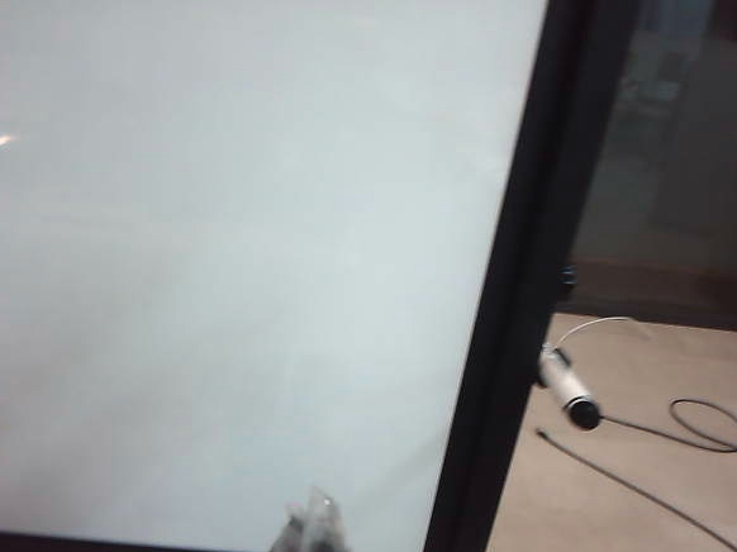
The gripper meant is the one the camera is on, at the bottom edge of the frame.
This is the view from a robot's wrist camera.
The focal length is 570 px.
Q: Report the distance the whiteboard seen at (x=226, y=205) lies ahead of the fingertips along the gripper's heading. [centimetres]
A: 20.4 centimeters
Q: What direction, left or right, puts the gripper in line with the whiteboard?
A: left
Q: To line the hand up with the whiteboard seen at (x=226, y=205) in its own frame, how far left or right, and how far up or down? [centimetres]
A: left 6.2 centimeters, then down 2.6 centimeters
